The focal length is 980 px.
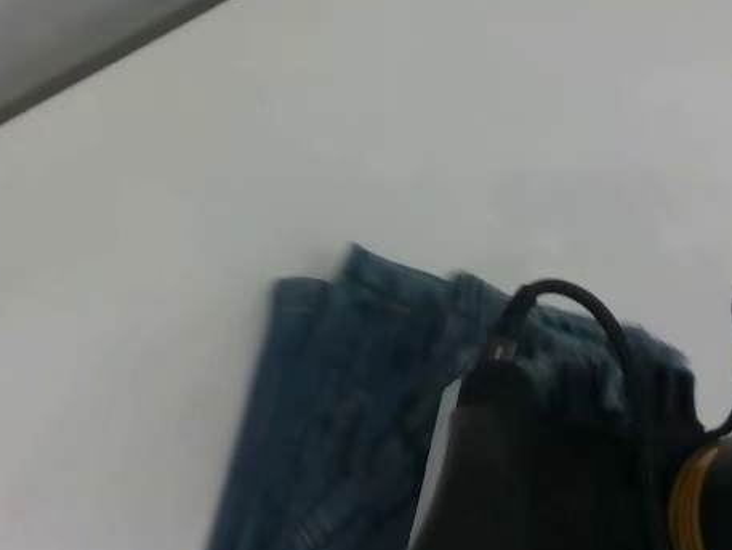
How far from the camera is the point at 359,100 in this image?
1.765 feet

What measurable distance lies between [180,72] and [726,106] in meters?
0.332

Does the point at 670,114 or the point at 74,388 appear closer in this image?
the point at 74,388

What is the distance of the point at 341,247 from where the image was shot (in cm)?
48.6

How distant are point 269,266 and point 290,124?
0.294 feet

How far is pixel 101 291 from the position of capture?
1.464 ft

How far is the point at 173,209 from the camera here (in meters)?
0.476

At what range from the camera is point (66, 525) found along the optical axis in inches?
15.45

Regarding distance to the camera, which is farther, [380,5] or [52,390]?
[380,5]

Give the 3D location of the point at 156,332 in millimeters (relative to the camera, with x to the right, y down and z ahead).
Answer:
(-93, 26, 442)

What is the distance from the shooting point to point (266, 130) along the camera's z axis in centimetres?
51.3

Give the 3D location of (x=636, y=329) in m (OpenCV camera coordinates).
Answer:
(0.139, 0.028, 0.502)

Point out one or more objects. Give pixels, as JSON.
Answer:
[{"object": "pants", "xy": [305, 448]}]

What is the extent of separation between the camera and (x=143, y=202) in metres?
0.474

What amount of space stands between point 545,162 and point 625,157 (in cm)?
5.2

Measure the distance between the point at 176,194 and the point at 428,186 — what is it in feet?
0.429

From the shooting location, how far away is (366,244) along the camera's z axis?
49.0cm
